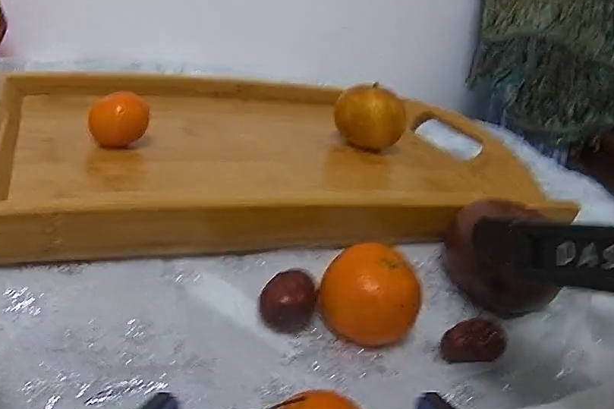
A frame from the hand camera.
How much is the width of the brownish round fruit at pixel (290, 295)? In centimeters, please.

Close to 2.2 centimeters.

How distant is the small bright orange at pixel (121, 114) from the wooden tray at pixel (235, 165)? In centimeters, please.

It comes to 7.6 centimeters.

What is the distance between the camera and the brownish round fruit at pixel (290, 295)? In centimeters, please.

The depth is 22.2 centimeters.

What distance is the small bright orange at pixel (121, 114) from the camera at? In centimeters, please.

The small bright orange at pixel (121, 114) sits about 31.4 centimeters away.

